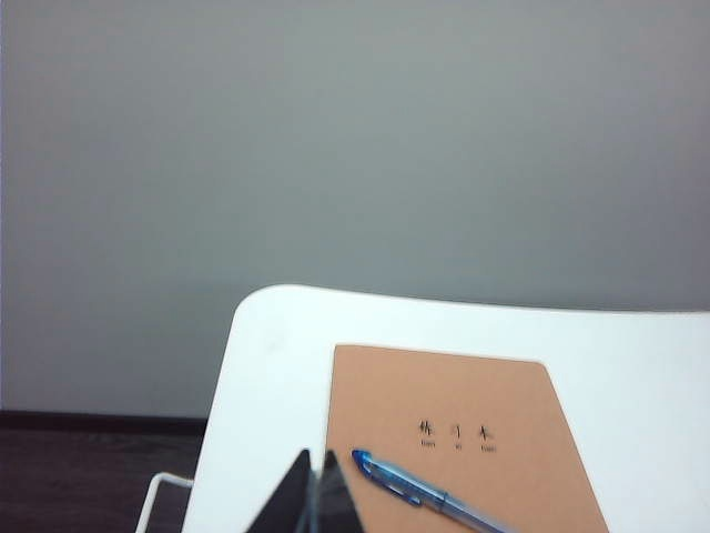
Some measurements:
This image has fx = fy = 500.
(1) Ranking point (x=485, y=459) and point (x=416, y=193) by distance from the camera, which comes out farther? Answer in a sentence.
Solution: Of point (x=485, y=459) and point (x=416, y=193), the camera is farther from point (x=416, y=193).
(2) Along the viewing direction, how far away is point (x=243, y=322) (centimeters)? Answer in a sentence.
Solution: From the viewpoint of this photo, point (x=243, y=322) is 44.0 centimeters away.
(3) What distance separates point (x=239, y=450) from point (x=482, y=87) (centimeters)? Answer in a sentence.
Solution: From point (x=239, y=450) to point (x=482, y=87) it is 59.4 centimeters.
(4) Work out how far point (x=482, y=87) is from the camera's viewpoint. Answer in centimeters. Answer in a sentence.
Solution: Point (x=482, y=87) has a depth from the camera of 72.0 centimeters.
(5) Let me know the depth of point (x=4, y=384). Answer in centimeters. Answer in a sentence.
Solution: Measured from the camera, point (x=4, y=384) is 105.4 centimeters away.
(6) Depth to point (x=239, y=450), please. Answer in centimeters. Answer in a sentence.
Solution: The scene depth at point (x=239, y=450) is 33.7 centimeters.
